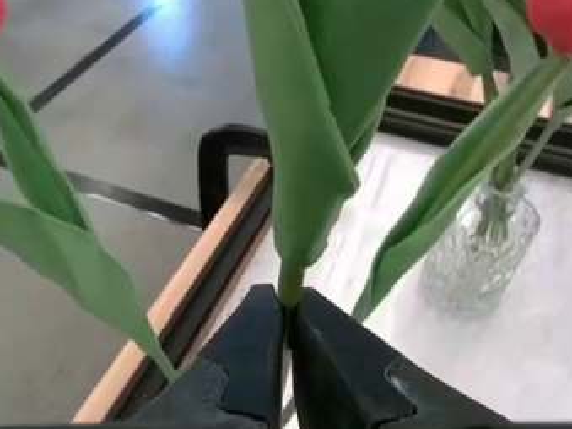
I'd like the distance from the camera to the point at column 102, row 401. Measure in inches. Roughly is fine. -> Maybe 14 inches.
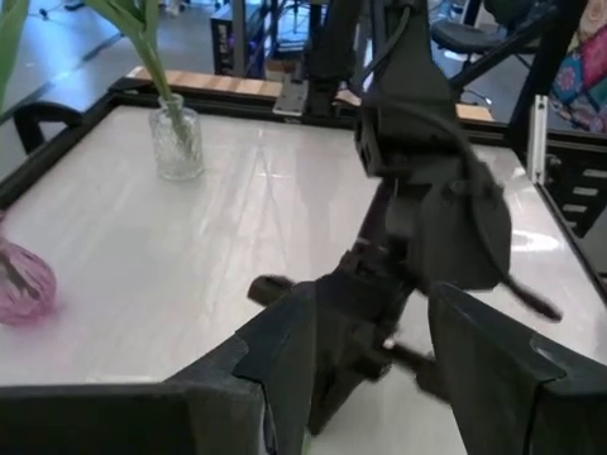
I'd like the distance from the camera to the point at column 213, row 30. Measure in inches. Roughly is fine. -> Maybe 97 inches.
